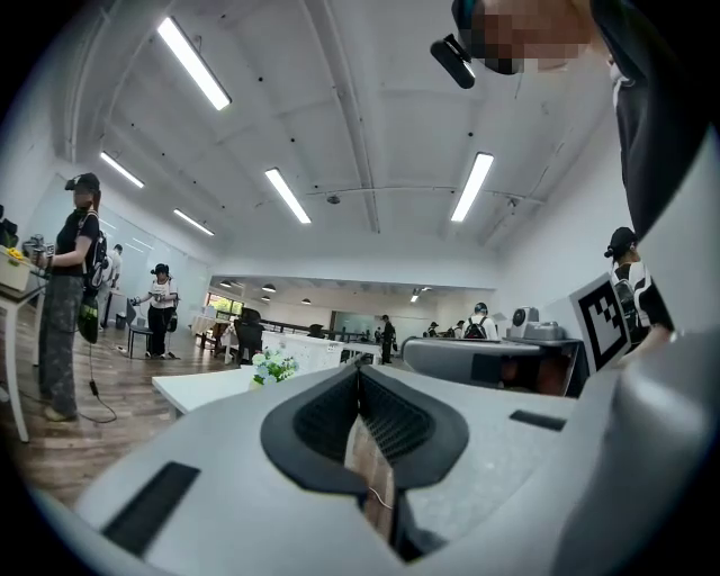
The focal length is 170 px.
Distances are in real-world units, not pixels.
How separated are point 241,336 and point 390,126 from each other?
11.447 feet

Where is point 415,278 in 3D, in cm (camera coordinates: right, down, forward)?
(126.7, -11.9, 363.0)

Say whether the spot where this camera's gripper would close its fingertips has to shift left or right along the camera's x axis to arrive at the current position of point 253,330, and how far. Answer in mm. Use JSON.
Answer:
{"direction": "left", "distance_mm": 1377}

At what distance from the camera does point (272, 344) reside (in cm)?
72.1

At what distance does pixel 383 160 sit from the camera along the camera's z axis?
2314mm

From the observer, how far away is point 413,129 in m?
1.76

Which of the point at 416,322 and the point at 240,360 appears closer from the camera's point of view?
the point at 240,360

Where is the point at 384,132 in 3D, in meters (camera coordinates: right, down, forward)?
(0.358, -2.084, 1.863)

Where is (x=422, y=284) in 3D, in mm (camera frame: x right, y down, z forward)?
(1401, 5, 3571)

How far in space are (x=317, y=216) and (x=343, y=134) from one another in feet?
7.15

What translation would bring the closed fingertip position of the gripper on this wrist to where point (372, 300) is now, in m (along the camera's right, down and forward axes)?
(0.479, 0.510, 5.433)

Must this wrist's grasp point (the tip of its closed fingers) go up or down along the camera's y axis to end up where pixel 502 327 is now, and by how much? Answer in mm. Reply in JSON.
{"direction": "down", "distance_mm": 901}

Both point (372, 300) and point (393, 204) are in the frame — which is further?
point (372, 300)

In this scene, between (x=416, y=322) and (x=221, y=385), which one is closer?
(x=221, y=385)

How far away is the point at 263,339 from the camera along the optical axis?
75.4 centimetres

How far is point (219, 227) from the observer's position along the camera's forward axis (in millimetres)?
4657

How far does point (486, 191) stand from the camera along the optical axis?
6.395 feet

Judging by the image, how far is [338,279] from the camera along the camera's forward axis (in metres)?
3.96

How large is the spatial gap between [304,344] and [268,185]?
12.769 feet

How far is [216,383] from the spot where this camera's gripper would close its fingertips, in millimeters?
757

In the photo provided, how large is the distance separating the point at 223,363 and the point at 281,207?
379.8 centimetres

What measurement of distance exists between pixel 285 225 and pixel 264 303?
3.20 metres

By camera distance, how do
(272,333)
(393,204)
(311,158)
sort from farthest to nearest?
(393,204) > (311,158) > (272,333)

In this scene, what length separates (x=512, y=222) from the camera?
8.167 feet

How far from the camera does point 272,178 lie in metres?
1.99

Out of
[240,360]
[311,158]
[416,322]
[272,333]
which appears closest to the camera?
[272,333]

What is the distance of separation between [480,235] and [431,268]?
1478 mm
